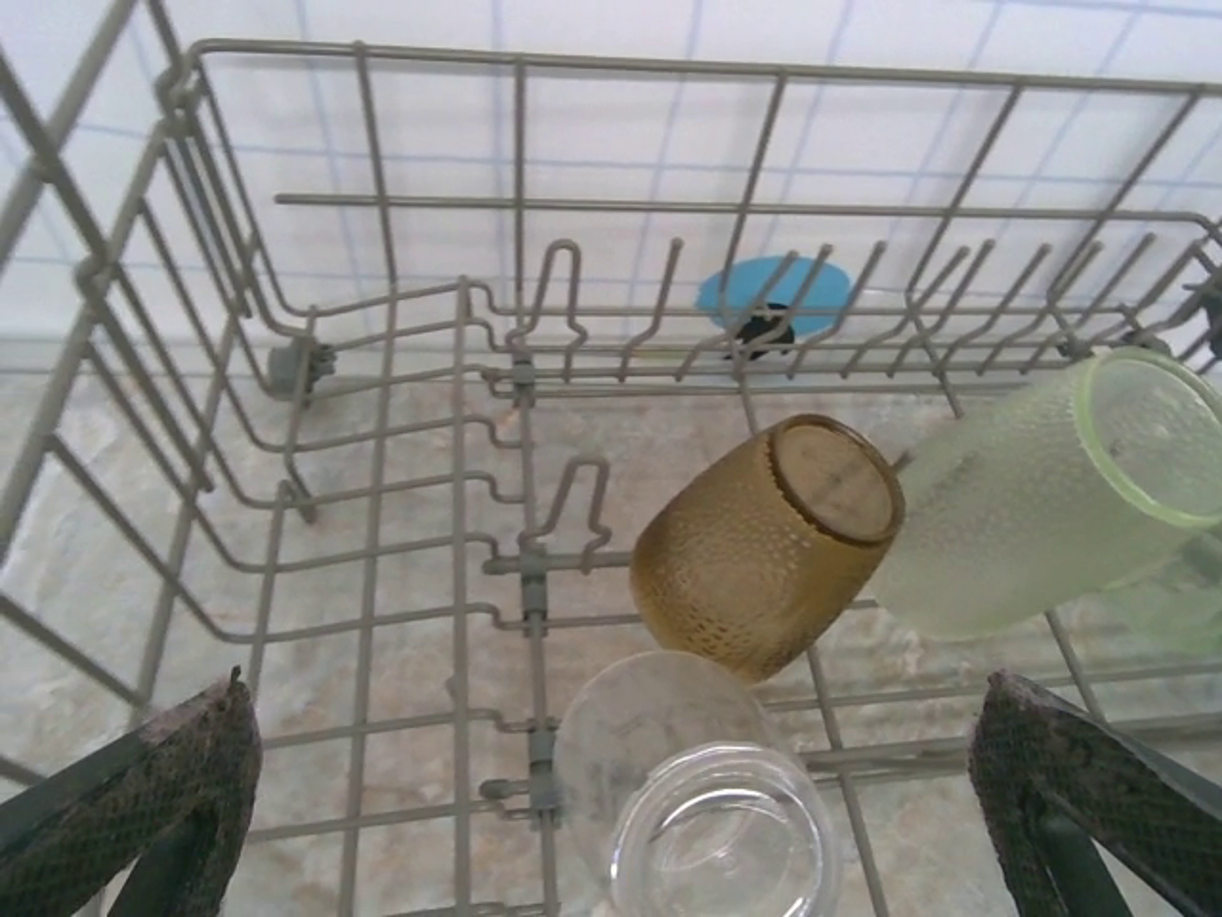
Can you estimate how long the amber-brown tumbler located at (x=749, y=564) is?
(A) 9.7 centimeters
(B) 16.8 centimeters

(A) 9.7 centimeters

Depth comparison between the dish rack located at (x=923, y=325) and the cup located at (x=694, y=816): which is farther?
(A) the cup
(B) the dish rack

(B) the dish rack

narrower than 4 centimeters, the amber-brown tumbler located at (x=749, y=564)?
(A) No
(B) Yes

(A) No

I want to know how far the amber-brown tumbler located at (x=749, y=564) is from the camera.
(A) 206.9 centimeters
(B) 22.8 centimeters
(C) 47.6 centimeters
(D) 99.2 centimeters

(B) 22.8 centimeters

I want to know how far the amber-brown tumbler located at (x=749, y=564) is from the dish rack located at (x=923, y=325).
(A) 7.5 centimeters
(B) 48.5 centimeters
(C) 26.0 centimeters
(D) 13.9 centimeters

(C) 26.0 centimeters

